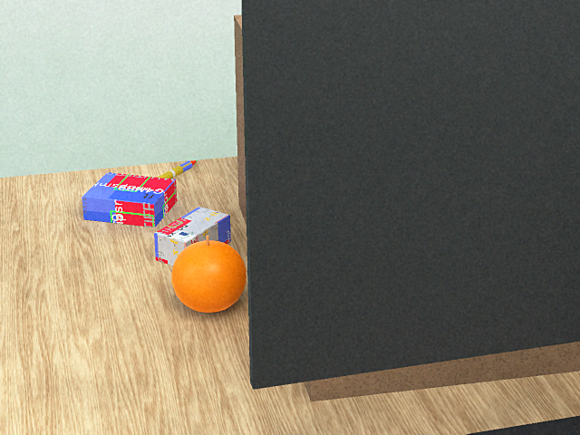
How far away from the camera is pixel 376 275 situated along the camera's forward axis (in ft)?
2.258

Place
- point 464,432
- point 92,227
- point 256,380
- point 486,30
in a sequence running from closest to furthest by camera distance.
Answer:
point 486,30
point 256,380
point 464,432
point 92,227

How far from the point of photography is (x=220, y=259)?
3.393 ft

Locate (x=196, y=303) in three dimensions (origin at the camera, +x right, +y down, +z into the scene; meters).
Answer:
(-0.086, 0.079, 1.038)

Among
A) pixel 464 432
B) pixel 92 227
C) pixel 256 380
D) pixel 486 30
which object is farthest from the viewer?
pixel 92 227

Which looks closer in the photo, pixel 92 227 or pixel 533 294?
pixel 533 294

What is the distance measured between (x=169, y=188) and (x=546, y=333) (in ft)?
2.018

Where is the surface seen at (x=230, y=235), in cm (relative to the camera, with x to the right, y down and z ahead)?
(-6.3, 1.9, 119.6)

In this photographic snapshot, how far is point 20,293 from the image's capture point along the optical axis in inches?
43.32

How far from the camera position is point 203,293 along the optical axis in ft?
3.378

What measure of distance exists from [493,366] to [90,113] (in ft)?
2.919

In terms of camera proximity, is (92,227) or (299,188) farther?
(92,227)

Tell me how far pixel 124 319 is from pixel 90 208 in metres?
0.226

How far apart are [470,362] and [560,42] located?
368 mm

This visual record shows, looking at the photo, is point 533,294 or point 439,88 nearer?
point 439,88

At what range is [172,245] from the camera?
1139 millimetres

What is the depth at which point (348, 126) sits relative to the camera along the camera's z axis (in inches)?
25.27

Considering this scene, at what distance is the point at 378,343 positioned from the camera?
27.94 inches

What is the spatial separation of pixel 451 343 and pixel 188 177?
27.04 inches

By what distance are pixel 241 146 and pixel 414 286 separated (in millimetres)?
552

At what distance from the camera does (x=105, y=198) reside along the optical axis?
4.048 ft

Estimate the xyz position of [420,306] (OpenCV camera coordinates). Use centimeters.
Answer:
(8.1, 5.6, 70.6)

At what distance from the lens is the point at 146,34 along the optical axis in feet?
5.339
